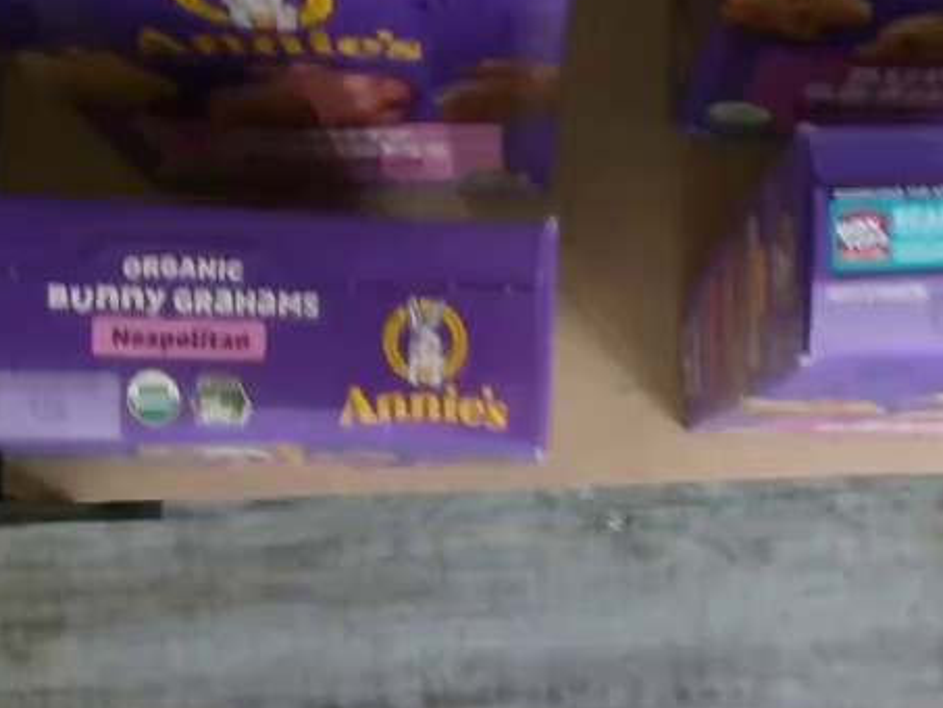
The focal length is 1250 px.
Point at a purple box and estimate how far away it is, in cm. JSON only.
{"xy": [13, 323], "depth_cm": 23.2}
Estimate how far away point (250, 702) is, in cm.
50.1
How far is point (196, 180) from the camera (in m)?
0.421
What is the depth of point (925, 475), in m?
0.502
